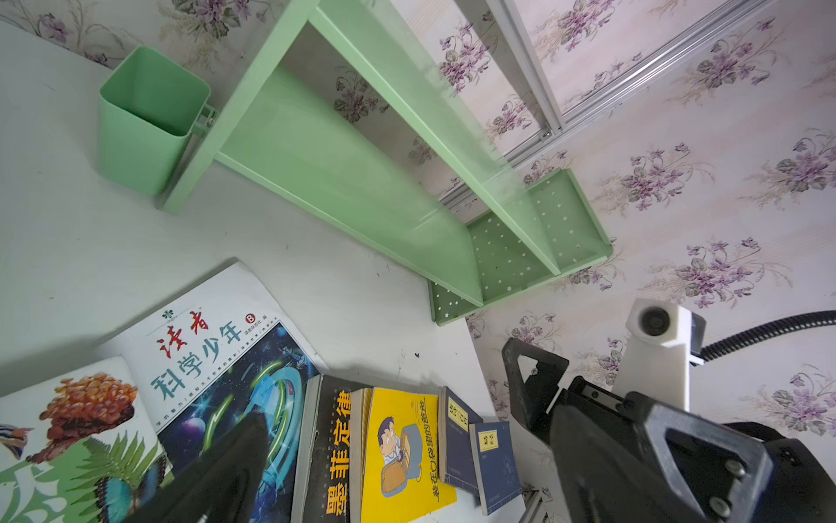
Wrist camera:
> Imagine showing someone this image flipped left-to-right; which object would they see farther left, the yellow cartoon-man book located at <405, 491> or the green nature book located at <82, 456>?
The yellow cartoon-man book
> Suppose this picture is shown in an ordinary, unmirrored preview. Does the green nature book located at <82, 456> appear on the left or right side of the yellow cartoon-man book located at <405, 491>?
Left
